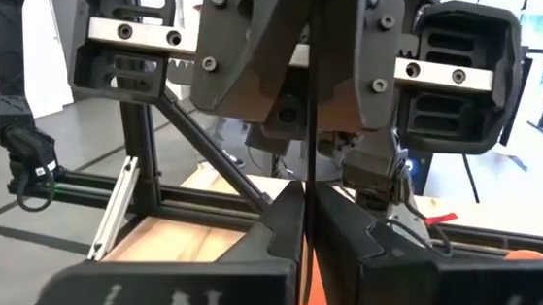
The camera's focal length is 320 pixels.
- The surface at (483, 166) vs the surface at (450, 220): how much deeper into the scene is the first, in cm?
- about 221.4 cm
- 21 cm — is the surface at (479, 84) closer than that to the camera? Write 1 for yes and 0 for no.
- 1
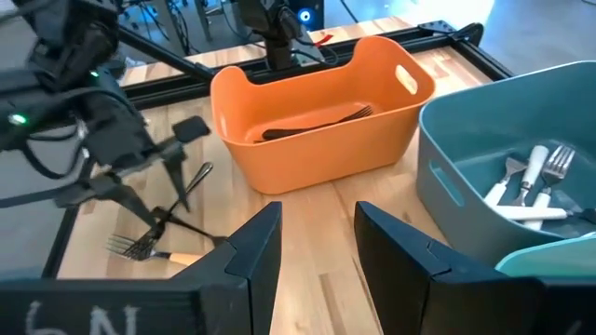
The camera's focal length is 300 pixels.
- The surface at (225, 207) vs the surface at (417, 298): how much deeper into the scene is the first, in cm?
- about 35.8 cm
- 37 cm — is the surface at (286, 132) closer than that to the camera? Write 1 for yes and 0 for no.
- 0
